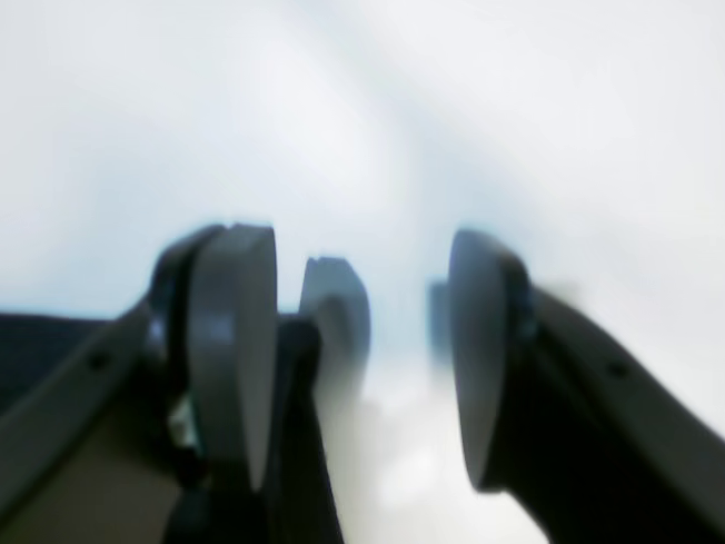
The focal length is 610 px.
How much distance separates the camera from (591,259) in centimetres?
16.4

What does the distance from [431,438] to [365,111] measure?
0.091 meters

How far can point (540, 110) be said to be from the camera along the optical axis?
0.537ft

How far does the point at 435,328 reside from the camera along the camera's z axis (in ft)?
0.542

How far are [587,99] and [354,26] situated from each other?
64 millimetres

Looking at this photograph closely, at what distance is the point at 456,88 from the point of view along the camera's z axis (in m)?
0.164

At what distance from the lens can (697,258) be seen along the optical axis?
0.536ft

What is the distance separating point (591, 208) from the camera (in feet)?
0.539

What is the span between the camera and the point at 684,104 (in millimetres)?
162

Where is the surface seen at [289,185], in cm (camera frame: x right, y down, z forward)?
(-1.9, -2.3, 16.5)

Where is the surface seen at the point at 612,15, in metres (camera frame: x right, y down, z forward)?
(0.064, -0.065, 0.161)

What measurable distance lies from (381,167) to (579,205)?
5.4 cm

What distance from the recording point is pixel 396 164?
0.542 feet

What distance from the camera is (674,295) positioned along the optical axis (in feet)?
0.537

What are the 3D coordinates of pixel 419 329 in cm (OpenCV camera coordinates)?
(1.6, 1.6, 16.6)

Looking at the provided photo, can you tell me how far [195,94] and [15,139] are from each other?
0.051m

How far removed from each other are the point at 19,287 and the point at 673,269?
0.178m
